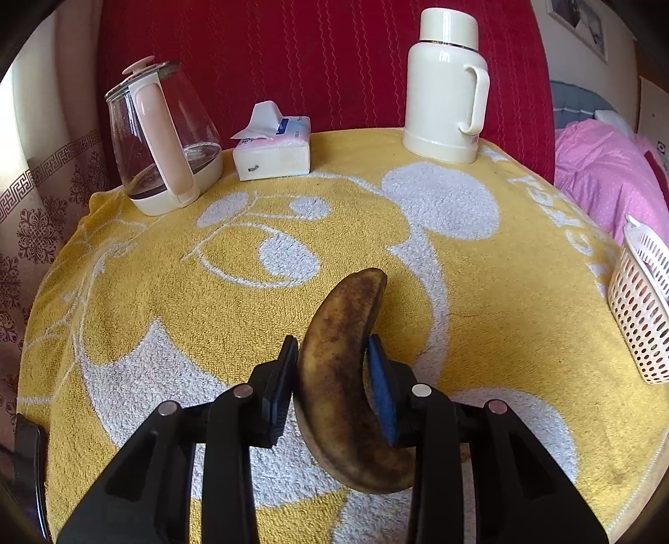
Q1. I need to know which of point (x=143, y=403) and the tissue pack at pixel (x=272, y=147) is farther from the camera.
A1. the tissue pack at pixel (x=272, y=147)

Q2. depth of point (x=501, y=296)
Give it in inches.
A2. 6.3 inches

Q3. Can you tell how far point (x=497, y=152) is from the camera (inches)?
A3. 14.0 inches

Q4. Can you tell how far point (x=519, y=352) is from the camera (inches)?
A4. 5.1 inches

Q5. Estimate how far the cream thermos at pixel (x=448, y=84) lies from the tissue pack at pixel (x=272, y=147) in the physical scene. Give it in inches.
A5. 9.6 inches

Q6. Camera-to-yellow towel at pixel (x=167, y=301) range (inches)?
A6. 6.8 inches

